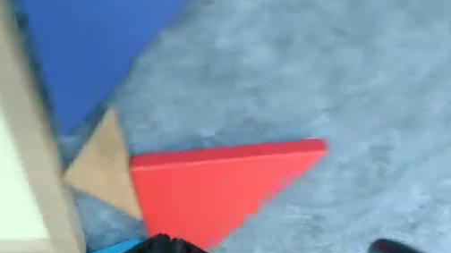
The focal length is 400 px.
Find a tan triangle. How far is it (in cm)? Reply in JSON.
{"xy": [105, 171], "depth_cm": 14.0}
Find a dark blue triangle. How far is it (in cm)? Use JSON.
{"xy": [92, 37], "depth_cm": 11.2}
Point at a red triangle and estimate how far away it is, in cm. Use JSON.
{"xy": [214, 185], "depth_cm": 14.5}
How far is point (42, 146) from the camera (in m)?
0.133
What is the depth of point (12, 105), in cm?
12.4
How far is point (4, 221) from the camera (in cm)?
16.1
